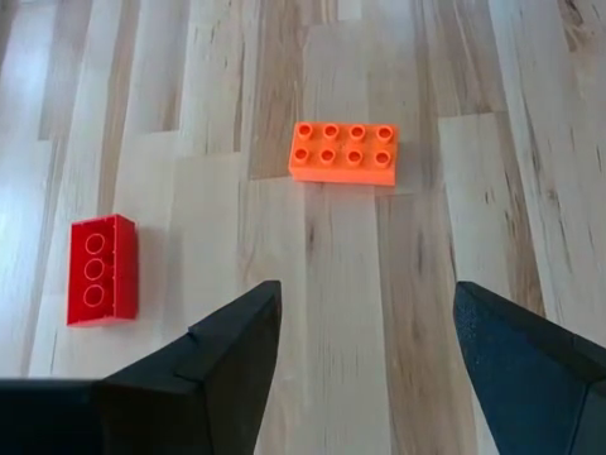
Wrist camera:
Guess how far the orange eight-stud block seen at (344,153) is from the lens. Give it in mm. Reply in plain English.
About 243 millimeters.

Guess how far the surface at (172,259) is from the lens. Give it in mm. Reply in plain English.
About 270 millimeters.

Guess how far the surface at (553,230) is from the lens. Give it in mm. Reply in plain English.
About 221 millimeters.

Guess how far the surface at (27,249) is from the lens. Give it in mm. Reply in plain English.
About 297 millimeters.

Guess how far the surface at (345,334) is from the lens. Give it in mm. Reply in plain English.
About 232 millimeters.

